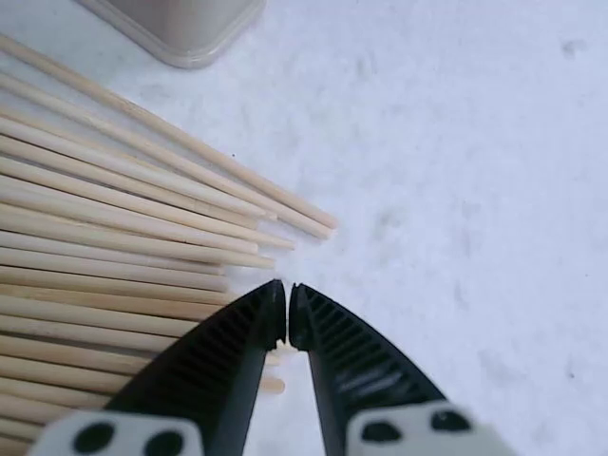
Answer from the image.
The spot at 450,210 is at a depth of 21.4 cm.
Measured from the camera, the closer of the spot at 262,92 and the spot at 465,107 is the spot at 262,92.
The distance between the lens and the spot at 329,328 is 10.9 cm.
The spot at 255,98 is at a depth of 20.3 cm.
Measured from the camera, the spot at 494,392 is 19.1 cm away.
